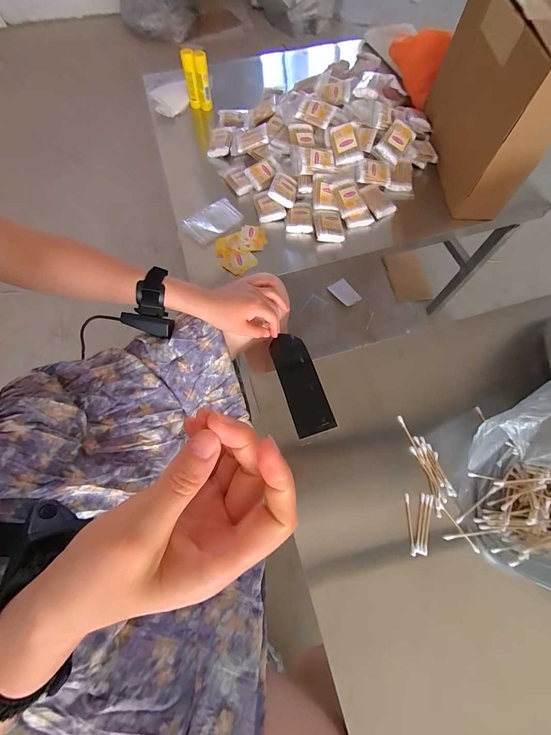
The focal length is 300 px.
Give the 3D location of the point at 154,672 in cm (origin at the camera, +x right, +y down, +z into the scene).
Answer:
(-12.2, 30.5, 32.2)

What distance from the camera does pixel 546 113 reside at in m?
0.43

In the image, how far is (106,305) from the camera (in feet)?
3.79

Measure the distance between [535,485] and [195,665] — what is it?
458 millimetres

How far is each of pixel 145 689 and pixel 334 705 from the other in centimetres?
22.9

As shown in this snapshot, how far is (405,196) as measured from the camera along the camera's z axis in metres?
0.65

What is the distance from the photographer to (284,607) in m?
0.77

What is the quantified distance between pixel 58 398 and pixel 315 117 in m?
0.70

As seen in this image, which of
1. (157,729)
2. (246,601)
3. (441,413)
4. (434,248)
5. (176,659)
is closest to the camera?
(157,729)

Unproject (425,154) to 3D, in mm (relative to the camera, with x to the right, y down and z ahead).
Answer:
(330, -473, 646)

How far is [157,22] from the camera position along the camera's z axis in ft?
5.47

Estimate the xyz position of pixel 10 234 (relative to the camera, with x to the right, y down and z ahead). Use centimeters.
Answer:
(-27.8, -14.1, 30.5)

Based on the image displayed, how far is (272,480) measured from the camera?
6.02 inches

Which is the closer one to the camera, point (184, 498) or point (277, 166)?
point (184, 498)

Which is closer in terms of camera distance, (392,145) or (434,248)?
(392,145)

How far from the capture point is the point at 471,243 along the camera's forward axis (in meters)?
0.88

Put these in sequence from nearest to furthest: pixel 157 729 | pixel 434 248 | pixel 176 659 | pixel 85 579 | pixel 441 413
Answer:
pixel 85 579 < pixel 157 729 < pixel 176 659 < pixel 441 413 < pixel 434 248

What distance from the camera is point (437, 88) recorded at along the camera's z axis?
2.244ft

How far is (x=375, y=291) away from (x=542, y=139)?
2.094 ft

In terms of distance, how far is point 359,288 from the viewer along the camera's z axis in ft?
3.61

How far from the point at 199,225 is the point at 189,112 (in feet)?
1.43

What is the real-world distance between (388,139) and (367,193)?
0.14m

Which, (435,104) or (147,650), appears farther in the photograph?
(435,104)
